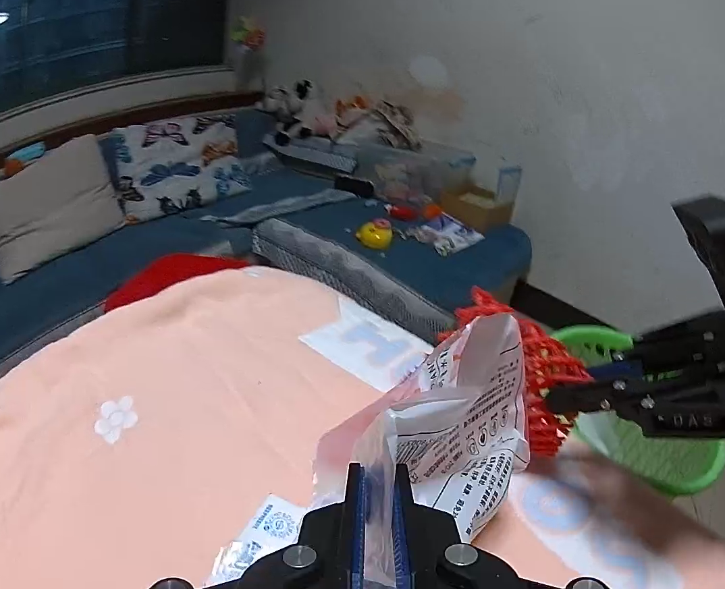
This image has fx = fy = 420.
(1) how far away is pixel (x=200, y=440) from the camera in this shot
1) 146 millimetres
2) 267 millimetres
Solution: 2
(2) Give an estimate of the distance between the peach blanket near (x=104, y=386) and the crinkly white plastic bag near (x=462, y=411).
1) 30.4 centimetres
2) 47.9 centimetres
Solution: 1
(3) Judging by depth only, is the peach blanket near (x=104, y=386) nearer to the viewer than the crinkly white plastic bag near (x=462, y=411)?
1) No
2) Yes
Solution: 1
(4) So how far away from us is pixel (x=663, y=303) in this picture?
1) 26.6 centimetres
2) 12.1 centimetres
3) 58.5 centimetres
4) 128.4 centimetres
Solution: 4
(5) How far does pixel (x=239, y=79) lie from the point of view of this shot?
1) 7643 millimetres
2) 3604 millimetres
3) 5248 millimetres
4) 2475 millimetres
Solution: 4
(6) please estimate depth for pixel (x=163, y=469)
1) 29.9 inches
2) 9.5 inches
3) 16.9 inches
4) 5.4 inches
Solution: 2
